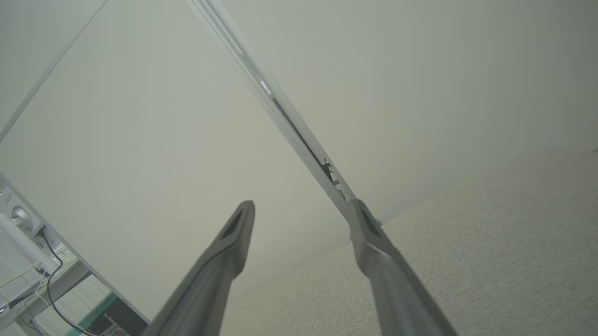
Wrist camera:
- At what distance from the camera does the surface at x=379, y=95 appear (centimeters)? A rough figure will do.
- 64 centimeters
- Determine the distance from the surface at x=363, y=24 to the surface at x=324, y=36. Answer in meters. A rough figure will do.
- 0.10 meters
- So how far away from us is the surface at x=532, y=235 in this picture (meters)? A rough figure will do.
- 0.25 meters
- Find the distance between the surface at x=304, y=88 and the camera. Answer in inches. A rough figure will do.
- 26 inches
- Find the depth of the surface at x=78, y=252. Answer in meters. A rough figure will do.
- 0.91 meters
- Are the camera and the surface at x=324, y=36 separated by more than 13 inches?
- Yes
